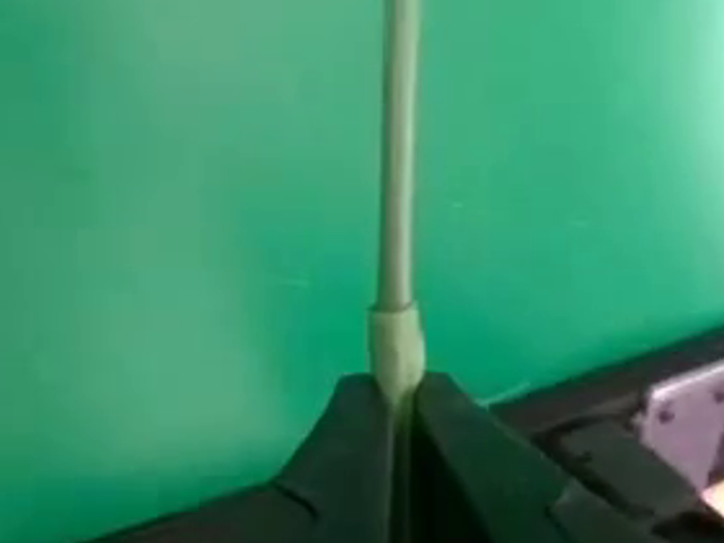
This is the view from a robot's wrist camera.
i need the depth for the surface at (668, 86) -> 25.6 centimetres
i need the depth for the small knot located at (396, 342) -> 10.2 centimetres
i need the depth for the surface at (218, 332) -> 21.2 centimetres
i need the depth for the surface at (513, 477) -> 7.5 centimetres
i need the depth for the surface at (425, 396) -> 9.6 centimetres
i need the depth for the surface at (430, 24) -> 20.4 centimetres
